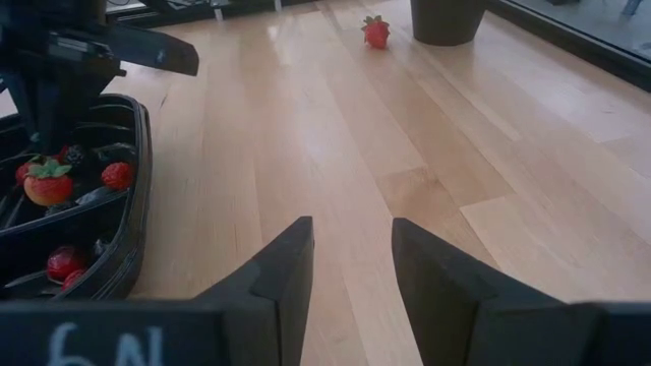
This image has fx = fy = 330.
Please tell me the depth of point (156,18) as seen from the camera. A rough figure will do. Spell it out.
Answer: Fifty-eight centimetres
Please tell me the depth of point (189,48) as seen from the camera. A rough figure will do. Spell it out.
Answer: Twenty-three centimetres
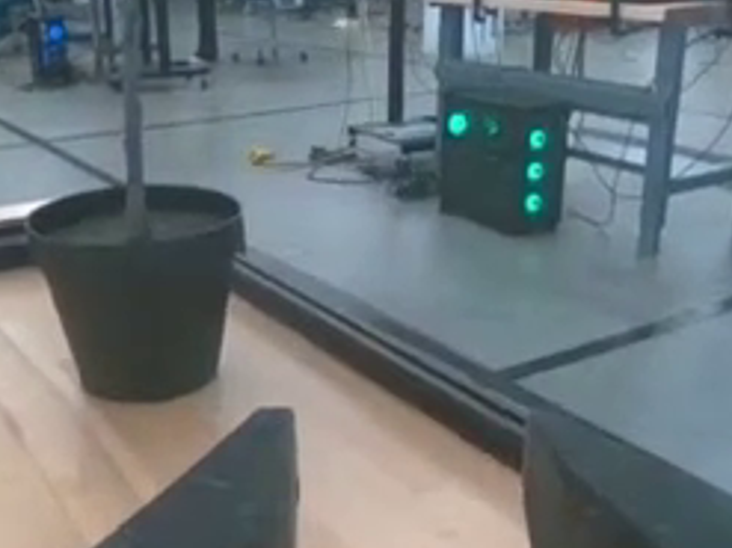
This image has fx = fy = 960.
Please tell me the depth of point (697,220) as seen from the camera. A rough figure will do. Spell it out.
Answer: Three hundred sixty-six centimetres
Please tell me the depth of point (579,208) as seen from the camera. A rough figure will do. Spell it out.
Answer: Three hundred eighty centimetres
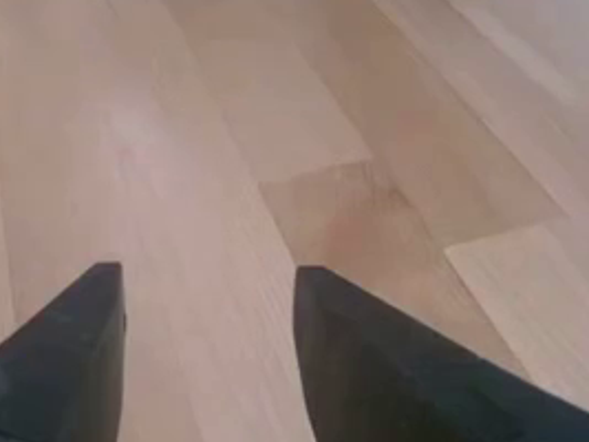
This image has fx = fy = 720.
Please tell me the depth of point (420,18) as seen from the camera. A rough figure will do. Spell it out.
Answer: Thirty-four centimetres
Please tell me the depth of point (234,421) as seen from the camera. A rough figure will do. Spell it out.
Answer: Twenty centimetres
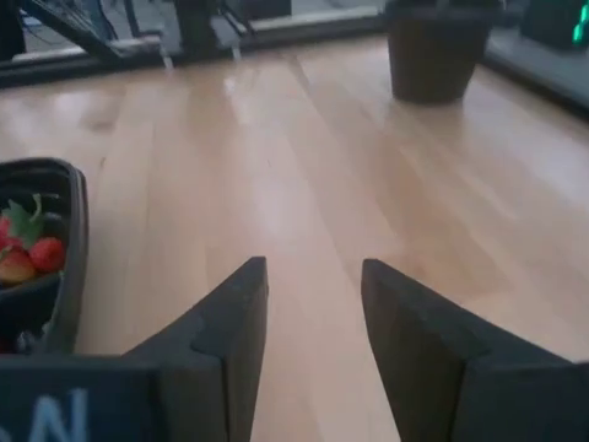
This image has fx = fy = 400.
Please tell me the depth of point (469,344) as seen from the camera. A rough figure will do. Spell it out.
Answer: Seven centimetres
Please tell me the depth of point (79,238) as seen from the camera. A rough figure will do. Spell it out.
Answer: Twenty-three centimetres
